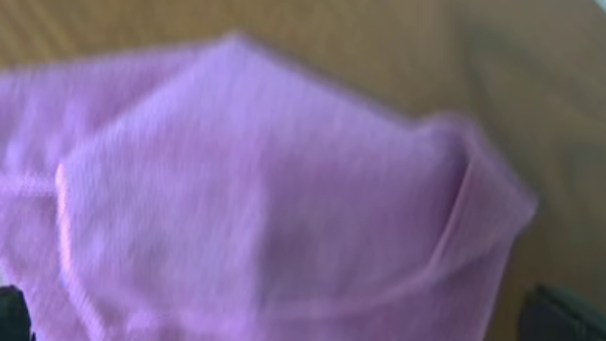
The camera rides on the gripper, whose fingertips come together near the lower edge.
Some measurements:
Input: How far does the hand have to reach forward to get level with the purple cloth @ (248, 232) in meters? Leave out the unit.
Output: 0.131
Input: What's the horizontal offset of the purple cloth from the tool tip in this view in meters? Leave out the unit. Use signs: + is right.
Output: -0.009
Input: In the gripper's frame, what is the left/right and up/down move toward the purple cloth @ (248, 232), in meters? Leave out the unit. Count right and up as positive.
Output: [-0.009, -0.069]
